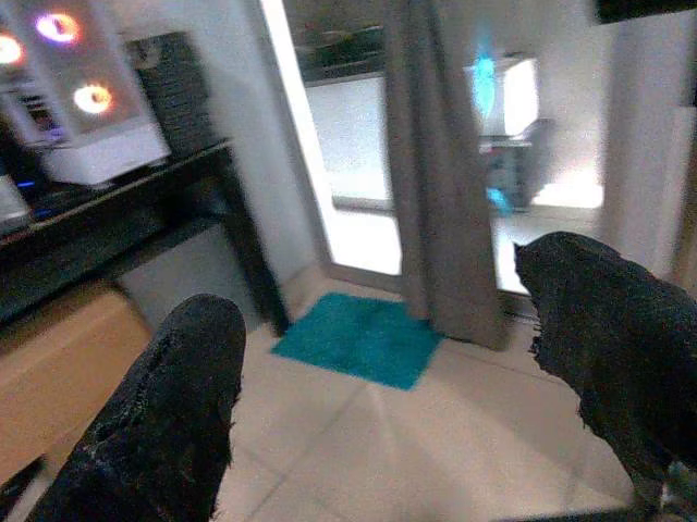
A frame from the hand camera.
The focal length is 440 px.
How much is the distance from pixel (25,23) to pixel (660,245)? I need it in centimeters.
132.4
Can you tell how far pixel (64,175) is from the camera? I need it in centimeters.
102.5
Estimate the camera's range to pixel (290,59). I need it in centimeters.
134.2
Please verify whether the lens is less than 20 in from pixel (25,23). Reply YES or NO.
NO
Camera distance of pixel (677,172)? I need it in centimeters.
79.4
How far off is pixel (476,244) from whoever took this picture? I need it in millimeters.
958
